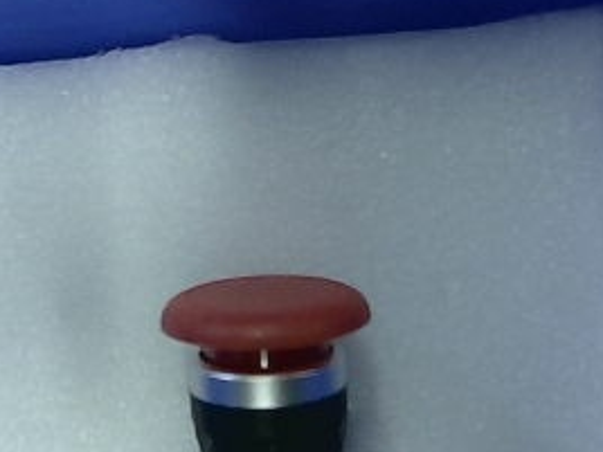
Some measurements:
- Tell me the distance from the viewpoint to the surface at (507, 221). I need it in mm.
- 220 millimetres
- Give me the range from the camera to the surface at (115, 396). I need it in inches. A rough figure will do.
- 9 inches
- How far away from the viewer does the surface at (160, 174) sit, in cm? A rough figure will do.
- 22 centimetres
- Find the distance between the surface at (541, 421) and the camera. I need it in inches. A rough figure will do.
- 9 inches
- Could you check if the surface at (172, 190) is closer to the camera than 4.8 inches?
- no
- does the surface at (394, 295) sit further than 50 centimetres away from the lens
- no
